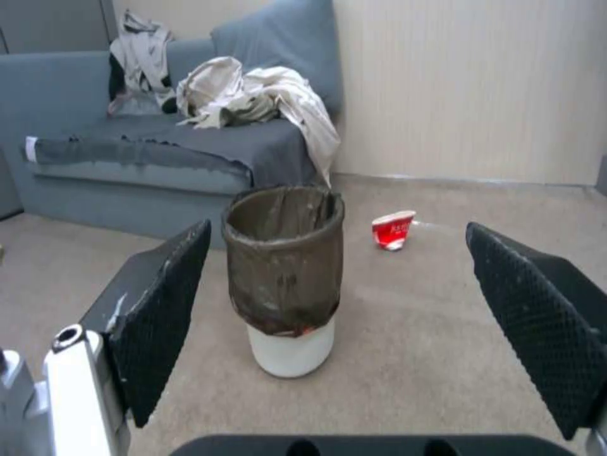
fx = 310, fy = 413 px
Along the viewing direction, how far away is point column 170, row 130?
A) 124.6 cm B) 64.6 cm
Answer: A) 124.6 cm
Is the trash can located at column 286, row 278 nearer to the point the photo was taken from than point column 109, row 254?
A) Yes B) No
Answer: A) Yes
For this image, determine the depth of point column 263, row 104.
A) 61.8 cm B) 30.9 cm C) 15.5 cm D) 123.5 cm
Answer: D) 123.5 cm
